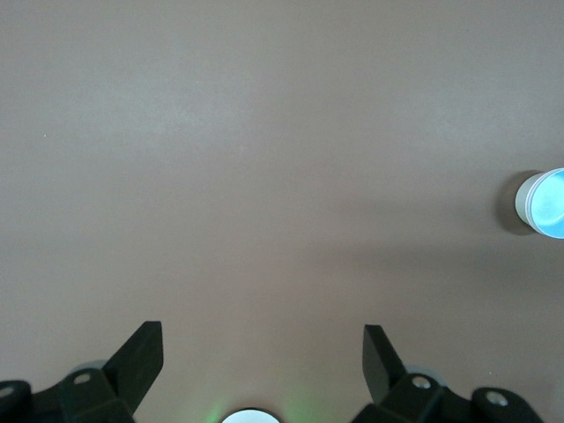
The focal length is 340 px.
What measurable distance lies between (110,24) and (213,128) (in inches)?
9.45

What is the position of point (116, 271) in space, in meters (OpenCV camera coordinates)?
(-0.321, 0.108, 0.648)

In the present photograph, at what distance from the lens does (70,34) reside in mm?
573

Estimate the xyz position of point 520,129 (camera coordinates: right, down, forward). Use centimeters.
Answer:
(42.1, -15.4, 60.4)

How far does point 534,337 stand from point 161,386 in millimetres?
755

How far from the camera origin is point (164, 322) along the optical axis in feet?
2.19

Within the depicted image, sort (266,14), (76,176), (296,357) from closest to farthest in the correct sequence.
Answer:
(266,14) < (76,176) < (296,357)

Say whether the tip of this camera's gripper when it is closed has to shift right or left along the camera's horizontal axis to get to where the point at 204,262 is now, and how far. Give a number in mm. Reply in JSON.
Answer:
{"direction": "left", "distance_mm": 142}

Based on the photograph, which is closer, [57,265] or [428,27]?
[428,27]

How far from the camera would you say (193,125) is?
60.1 cm

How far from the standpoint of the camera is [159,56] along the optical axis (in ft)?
1.90

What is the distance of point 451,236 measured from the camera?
63.7 cm

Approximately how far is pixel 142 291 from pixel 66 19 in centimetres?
49.1

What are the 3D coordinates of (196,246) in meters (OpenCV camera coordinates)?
(-0.164, 0.058, 0.640)

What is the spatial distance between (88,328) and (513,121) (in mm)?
887

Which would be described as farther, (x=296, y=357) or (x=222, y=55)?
(x=296, y=357)

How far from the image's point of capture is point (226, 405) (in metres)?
0.70

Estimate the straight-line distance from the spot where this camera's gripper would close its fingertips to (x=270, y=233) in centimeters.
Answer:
47.3

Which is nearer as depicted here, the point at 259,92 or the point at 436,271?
the point at 259,92

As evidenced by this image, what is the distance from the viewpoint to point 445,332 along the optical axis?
669 mm

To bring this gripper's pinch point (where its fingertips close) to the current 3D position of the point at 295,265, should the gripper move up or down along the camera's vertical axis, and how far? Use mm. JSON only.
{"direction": "down", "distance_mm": 33}

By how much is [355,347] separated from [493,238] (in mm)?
335

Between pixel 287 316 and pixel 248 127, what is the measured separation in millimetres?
364

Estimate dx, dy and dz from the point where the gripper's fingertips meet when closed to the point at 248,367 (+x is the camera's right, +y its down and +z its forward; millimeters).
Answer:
(-62, 243, 520)

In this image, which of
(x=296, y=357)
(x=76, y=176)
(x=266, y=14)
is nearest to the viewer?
(x=266, y=14)

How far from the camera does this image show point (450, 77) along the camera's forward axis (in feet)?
1.93

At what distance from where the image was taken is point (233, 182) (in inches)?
24.37
